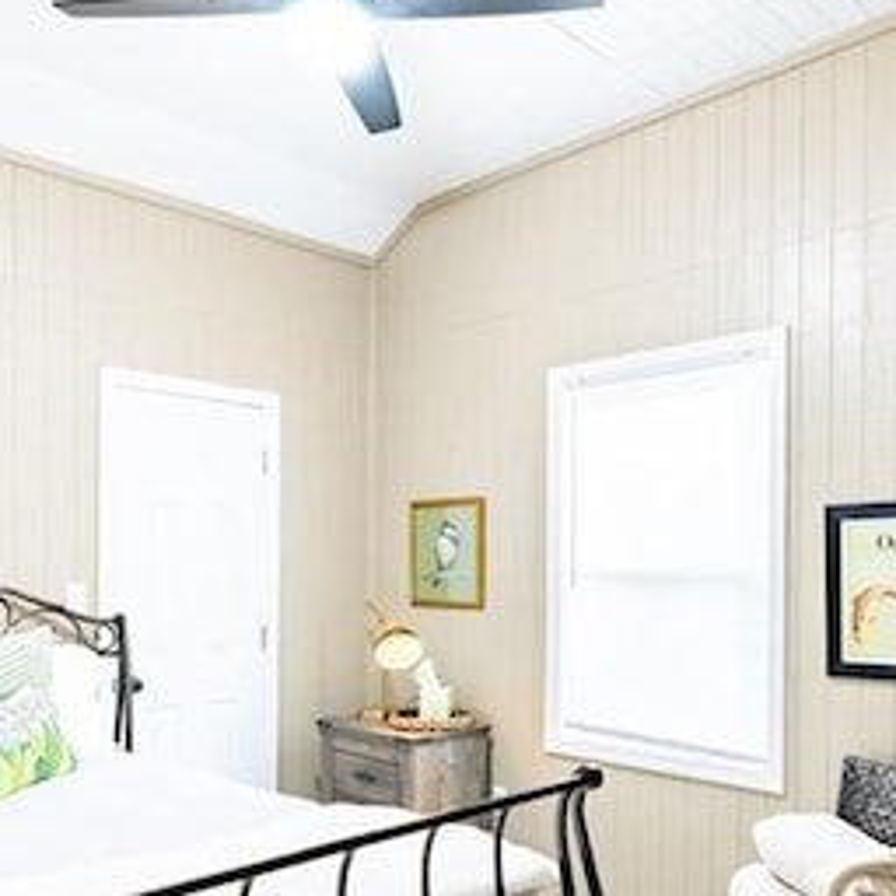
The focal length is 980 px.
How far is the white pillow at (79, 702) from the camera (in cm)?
306.4
